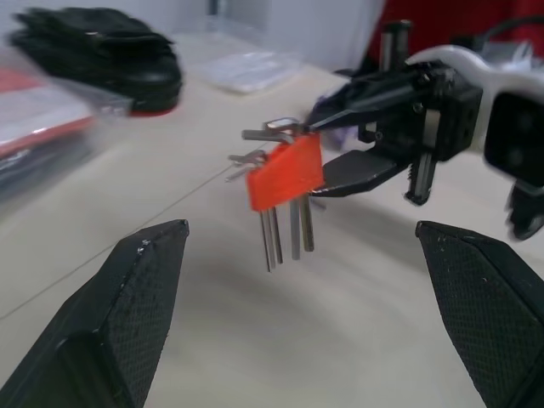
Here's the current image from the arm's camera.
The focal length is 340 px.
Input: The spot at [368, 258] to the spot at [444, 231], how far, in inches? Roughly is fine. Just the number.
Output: 8
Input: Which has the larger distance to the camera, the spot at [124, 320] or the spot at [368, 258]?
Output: spot at [368, 258]
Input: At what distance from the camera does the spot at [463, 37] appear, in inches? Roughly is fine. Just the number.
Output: 8
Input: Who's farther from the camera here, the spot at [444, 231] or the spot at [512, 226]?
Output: spot at [512, 226]
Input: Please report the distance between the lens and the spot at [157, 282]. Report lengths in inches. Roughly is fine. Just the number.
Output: 3
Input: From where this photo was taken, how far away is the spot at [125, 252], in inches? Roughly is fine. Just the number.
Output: 3
